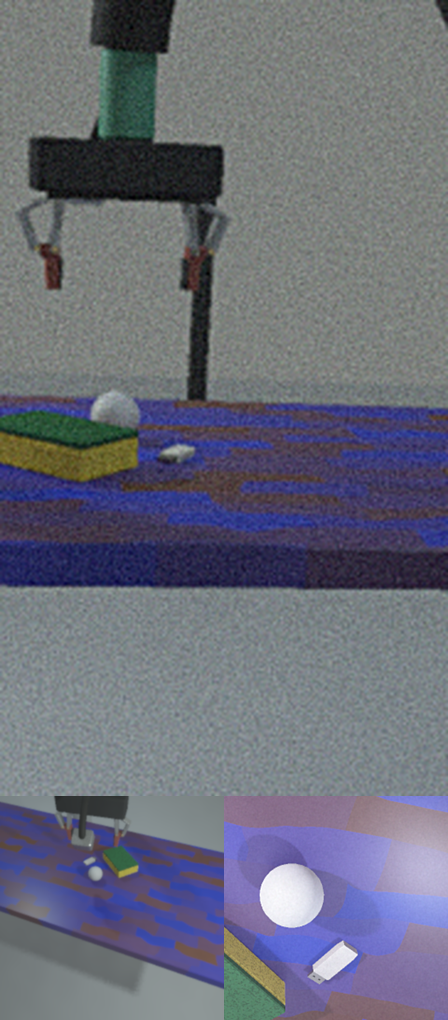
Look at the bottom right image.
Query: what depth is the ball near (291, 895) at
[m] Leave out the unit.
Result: 0.196
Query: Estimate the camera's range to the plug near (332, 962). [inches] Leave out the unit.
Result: 10.9
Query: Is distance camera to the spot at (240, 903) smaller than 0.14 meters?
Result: no
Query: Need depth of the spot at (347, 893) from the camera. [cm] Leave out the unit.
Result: 24.9
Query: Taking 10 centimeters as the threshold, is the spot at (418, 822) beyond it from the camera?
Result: yes
